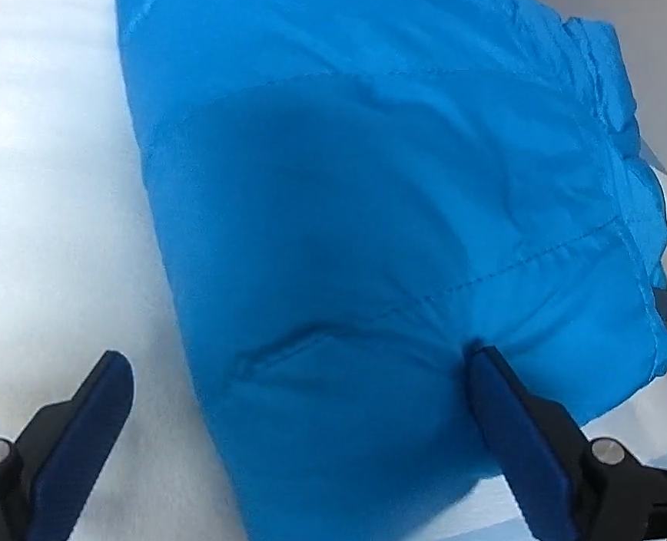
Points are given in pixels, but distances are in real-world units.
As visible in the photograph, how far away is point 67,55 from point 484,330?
0.211 m

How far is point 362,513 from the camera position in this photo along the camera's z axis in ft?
0.345

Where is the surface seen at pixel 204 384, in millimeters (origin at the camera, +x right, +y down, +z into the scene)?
(-30, 28, 107)

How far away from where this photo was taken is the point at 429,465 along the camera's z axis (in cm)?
10.8

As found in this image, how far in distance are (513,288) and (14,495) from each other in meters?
0.122

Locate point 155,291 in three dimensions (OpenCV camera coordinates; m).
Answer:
(-0.057, 0.007, 0.144)

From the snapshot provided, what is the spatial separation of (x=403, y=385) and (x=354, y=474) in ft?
0.079

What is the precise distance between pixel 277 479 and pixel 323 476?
0.035ft

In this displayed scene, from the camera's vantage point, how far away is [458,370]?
11.3cm

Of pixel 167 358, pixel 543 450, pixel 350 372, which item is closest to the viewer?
pixel 543 450

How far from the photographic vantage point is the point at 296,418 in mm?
102

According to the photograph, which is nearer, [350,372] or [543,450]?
[543,450]

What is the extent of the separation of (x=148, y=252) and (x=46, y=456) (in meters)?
0.091

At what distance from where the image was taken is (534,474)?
81 millimetres

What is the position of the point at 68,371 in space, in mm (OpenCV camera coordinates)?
(-74, 30, 117)

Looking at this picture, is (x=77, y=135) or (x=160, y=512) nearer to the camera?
(x=160, y=512)

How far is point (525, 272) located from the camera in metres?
0.121

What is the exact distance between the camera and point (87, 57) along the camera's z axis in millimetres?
186

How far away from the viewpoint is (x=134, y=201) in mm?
156

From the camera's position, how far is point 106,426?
91 millimetres

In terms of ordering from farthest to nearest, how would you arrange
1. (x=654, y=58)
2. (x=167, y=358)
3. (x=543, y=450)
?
(x=654, y=58) > (x=167, y=358) > (x=543, y=450)

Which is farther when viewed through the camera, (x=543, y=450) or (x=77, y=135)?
(x=77, y=135)

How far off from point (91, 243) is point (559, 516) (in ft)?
0.488
